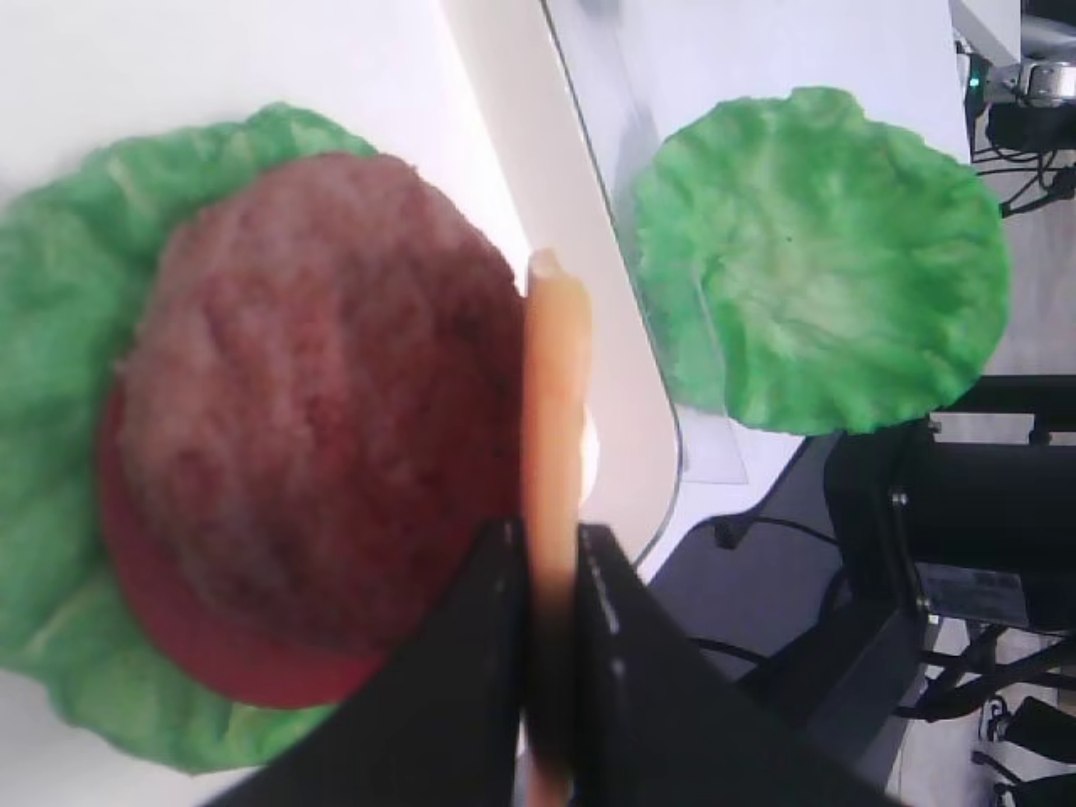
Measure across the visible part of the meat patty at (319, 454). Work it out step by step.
Physical size ≈ 7.8 cm
Edges: (315, 645), (326, 156)
Size in pixels = √((326 − 315)² + (645 − 156)²) = 489 px
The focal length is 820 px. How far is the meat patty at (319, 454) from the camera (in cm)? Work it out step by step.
Depth = focal length × physical size ÷ size in pixels = 820 × 7.8 ÷ 489 = 13.1 cm
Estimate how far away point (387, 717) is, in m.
0.071
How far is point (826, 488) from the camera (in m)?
0.423
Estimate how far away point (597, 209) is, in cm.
22.1
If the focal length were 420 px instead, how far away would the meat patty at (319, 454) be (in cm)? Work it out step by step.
Depth = focal length × physical size ÷ size in pixels = 420 × 7.8 ÷ 489 = 6.7 cm
